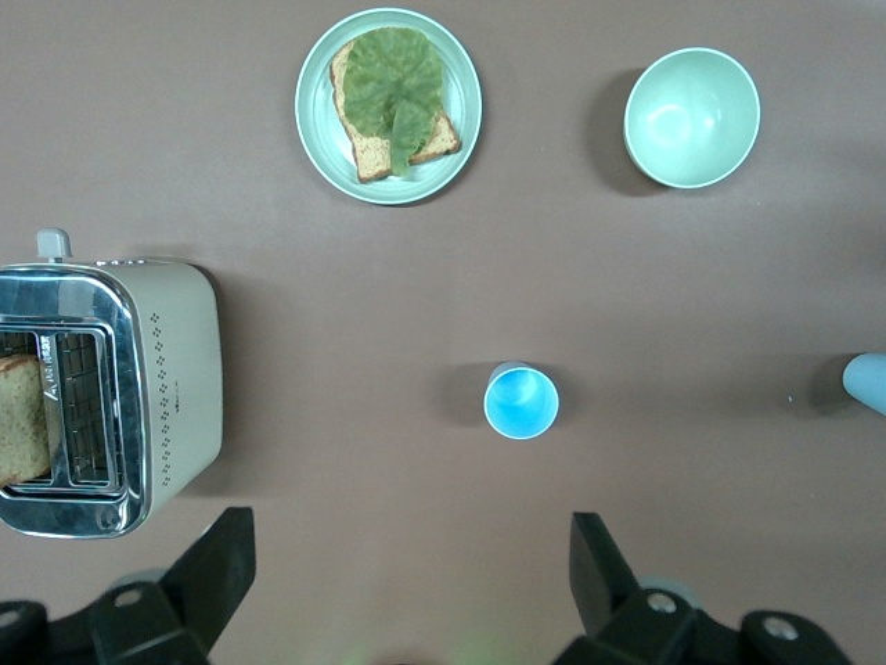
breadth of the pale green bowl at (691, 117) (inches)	5.3
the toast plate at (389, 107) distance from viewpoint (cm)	56.0
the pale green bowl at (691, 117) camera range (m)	0.572
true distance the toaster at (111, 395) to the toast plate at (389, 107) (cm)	38.5
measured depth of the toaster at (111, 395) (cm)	46.4
